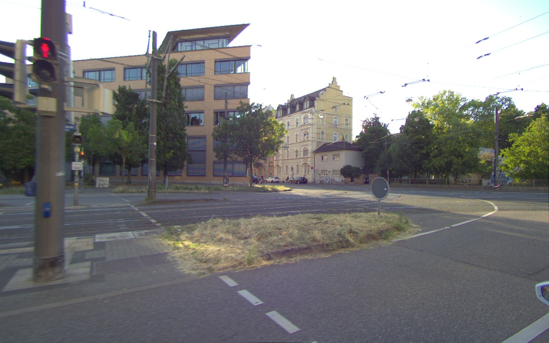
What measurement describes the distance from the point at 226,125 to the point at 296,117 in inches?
1539

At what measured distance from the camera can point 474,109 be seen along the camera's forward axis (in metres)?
65.5

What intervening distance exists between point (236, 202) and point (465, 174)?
4644cm

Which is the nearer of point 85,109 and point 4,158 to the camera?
point 85,109

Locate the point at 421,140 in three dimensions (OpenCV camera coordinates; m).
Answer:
(22.08, -4.86, 42.96)

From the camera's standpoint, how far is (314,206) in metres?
12.1

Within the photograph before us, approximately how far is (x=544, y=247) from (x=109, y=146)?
27179 millimetres

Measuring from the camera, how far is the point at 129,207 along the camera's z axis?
37.1ft

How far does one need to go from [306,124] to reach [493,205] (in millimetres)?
50986

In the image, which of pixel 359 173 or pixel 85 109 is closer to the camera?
pixel 85 109

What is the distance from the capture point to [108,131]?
23.4 m

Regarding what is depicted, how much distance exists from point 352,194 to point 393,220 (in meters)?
11.9

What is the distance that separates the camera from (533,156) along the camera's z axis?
116ft

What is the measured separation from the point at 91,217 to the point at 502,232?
11576mm

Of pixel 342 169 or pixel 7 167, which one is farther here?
pixel 342 169

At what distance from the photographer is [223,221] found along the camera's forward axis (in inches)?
279

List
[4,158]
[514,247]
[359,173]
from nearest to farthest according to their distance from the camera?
1. [514,247]
2. [4,158]
3. [359,173]

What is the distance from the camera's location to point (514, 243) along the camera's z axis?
238 inches

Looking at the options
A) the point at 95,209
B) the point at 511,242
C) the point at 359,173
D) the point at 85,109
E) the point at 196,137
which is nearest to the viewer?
the point at 85,109

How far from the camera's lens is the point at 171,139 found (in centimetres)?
3357

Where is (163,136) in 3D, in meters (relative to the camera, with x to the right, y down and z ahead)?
(-12.68, -3.97, 31.48)

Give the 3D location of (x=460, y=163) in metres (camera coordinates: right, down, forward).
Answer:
(25.87, -1.42, 39.55)

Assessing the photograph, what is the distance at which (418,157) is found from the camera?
140ft
